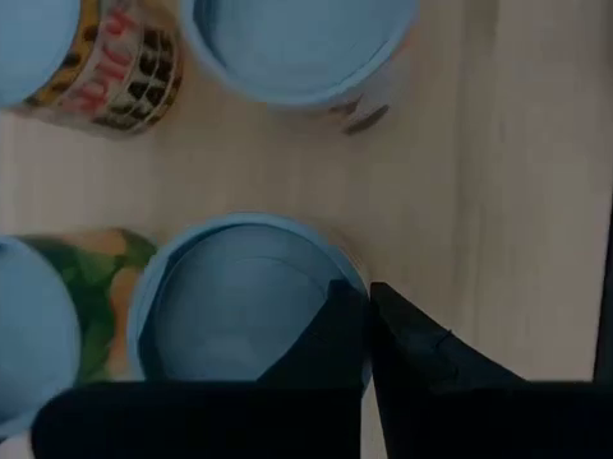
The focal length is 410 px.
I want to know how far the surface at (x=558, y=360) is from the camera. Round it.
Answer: 19 centimeters.
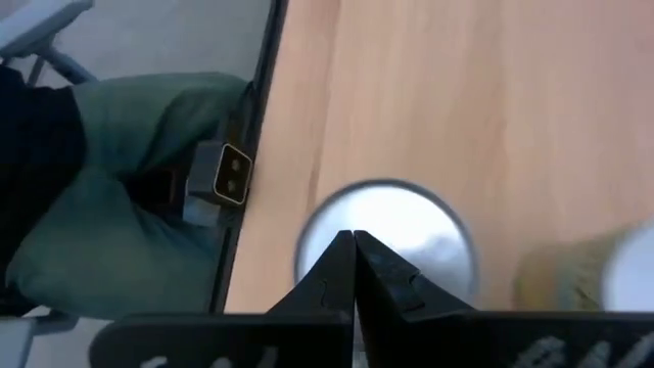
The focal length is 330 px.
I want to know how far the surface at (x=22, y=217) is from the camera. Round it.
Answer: 50 centimeters.
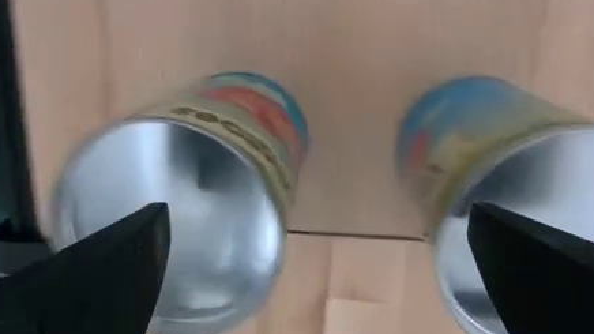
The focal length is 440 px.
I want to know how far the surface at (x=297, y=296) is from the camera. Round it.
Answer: 29 centimeters.
